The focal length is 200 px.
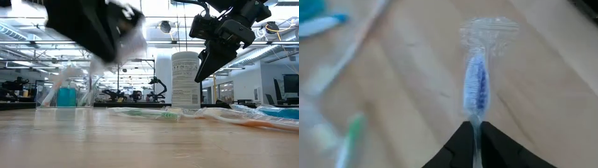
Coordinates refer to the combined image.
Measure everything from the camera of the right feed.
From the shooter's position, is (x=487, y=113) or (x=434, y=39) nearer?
(x=487, y=113)

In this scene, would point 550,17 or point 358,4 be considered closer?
point 550,17

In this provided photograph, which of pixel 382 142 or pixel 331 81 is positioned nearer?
pixel 382 142

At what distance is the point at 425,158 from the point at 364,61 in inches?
4.90

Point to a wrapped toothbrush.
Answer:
[475,85]

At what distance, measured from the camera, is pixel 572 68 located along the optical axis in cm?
17.5

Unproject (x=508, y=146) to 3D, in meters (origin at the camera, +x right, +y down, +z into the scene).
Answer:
(0.022, 0.023, 0.074)

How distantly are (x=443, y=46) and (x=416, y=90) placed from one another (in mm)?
52

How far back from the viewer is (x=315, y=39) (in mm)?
254

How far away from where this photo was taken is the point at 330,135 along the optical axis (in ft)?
0.696

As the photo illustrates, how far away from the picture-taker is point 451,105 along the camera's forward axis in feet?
0.628

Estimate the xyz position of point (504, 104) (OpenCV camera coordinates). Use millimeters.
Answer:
(50, 18, 180)

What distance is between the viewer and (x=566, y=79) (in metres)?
0.174

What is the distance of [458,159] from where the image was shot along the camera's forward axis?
0.214 feet

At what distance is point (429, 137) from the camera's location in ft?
0.615

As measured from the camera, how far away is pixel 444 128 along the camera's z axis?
0.613ft

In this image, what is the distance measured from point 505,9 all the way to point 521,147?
0.555 feet

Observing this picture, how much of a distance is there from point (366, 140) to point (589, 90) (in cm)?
21.0
